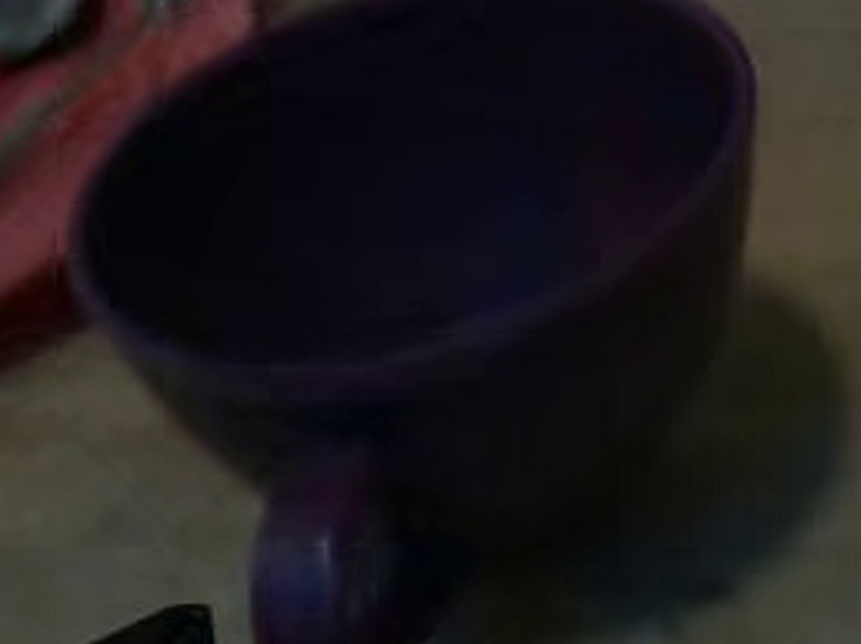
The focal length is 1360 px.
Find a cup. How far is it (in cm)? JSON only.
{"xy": [538, 228], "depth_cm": 23.0}
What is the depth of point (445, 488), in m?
0.177
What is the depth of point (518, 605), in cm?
20.4
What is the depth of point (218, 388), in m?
0.166
